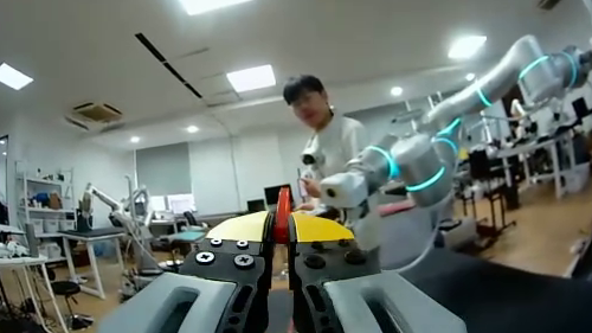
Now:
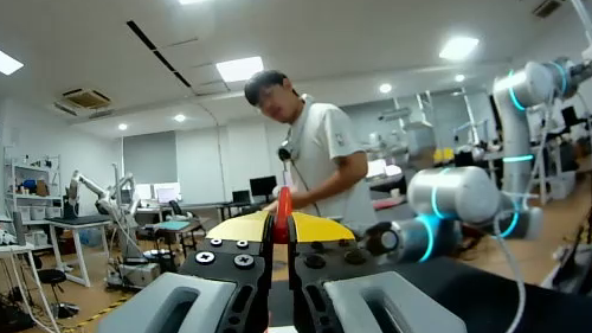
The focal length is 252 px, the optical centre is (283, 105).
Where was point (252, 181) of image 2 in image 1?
[267, 190]
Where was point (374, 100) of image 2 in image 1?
[386, 103]
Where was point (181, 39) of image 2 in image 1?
[191, 50]
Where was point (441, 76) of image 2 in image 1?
[451, 76]
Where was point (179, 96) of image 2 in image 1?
[191, 107]
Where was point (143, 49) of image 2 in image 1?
[153, 61]
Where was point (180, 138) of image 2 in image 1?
[193, 149]
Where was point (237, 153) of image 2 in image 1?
[250, 162]
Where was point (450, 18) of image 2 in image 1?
[457, 16]
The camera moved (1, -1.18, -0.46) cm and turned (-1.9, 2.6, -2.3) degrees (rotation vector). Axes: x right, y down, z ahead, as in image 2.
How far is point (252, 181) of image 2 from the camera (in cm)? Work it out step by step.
Same point in image 1: (267, 190)
Lens distortion: small
With the camera's turn undone = (267, 190) rotated by (1.9, -2.6, 2.3) degrees = (252, 180)
Shift in y = 180 - 181 = -1 px, too small to triangulate
Estimated depth: about 448.7 cm
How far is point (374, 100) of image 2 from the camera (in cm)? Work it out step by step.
Same point in image 1: (386, 103)
Lens distortion: too large to triangulate
Estimated depth: about 517.9 cm
